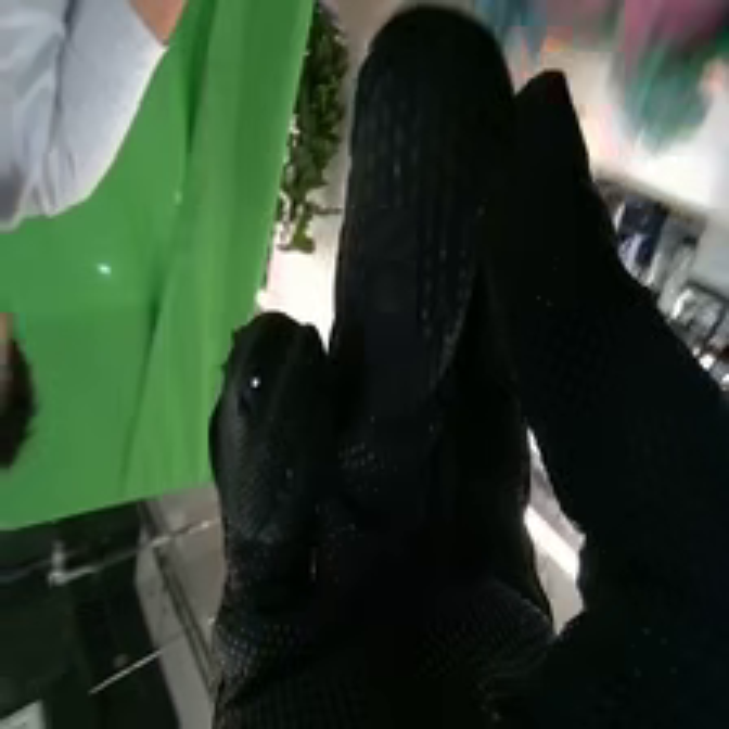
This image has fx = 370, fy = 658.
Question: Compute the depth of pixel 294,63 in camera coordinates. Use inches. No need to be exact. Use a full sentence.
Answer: In camera coordinates, pixel 294,63 has a depth of 47 in.

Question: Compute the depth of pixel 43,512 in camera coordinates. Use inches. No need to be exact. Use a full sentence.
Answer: In camera coordinates, pixel 43,512 has a depth of 42 in.

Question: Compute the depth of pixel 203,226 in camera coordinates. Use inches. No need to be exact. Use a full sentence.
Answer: In camera coordinates, pixel 203,226 has a depth of 46 in.

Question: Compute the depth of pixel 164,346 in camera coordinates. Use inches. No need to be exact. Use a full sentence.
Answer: In camera coordinates, pixel 164,346 has a depth of 47 in.

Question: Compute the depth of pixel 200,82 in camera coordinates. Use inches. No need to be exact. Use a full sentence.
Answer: In camera coordinates, pixel 200,82 has a depth of 41 in.

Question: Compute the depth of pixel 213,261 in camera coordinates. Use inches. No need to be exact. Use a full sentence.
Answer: In camera coordinates, pixel 213,261 has a depth of 48 in.

